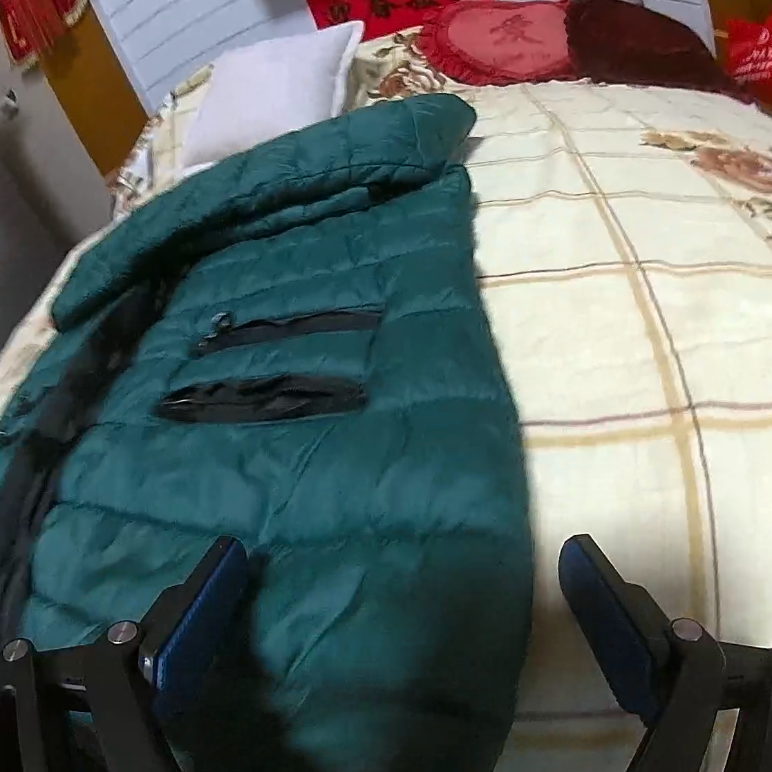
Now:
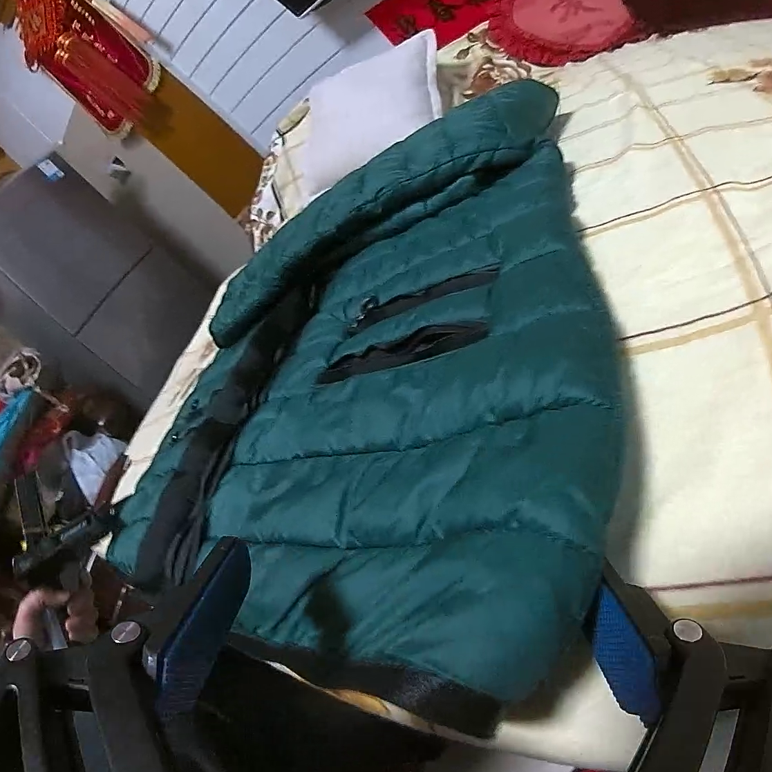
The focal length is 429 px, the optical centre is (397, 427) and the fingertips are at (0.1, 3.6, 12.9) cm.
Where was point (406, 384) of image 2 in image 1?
[266, 454]
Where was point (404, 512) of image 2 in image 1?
[269, 647]
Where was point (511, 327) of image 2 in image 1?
[397, 402]
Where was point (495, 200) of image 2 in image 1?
[387, 224]
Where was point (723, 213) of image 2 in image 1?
[646, 296]
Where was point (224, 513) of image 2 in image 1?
[48, 565]
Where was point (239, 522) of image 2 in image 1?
[65, 584]
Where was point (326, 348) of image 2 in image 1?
[167, 368]
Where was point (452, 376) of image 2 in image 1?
[323, 459]
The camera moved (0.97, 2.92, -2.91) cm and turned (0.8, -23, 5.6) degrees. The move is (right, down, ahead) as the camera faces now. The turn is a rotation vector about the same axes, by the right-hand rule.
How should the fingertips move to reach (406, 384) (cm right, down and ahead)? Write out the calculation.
Same point in image 1: (266, 454)
Lens distortion: small
Corrected for the turn = (266, 454) rotated by (-0.8, 23, -5.6) degrees = (445, 463)
Shift in y = 463 - 384 = 79 px
Pixels from centre = 463 - 427 = 36 px
Depth = (focal length * move down - pixels from centre * move ahead) / shift = (429 * 2.92 - 36 * (-2.91)) / 79 = (1252.68 - (-104.76)) / 79 = 1357.44 / 79 = 17.2 cm
Right of the camera = (x - centre x) * depth / focal length = (406 - 397) * 17.2 / 429 = 0.4 cm
Down from the camera = (y - centre y) * depth / focal length = (384 - 427) * 17.2 / 429 = -1.7 cm
From the fingertips = (right, down, depth) - fingertips = (0.4, -1.7, 17.2) - (0.1, 3.6, 12.9) = (0.3, -5.3, 4.3) cm
If I closed now, would that point be between the fingertips? no
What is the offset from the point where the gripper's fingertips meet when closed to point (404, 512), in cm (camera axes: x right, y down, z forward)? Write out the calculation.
Same point in image 1: (269, 647)
Lens distortion: too large to triangulate
Depth ≈ 13.0 cm
Right of the camera = (x - centre x) * depth / focal length = (404 - 397) * 13.0 / 429 = 0.2 cm
Down from the camera = (y - centre y) * depth / focal length = (512 - 427) * 13.0 / 429 = 2.6 cm
From the fingertips = (right, down, depth) - fingertips = (0.2, 2.6, 13.0) - (0.1, 3.6, 12.9) = (0.1, -1.0, 0.1) cm
If I closed now, would that point be between the fingertips? yes
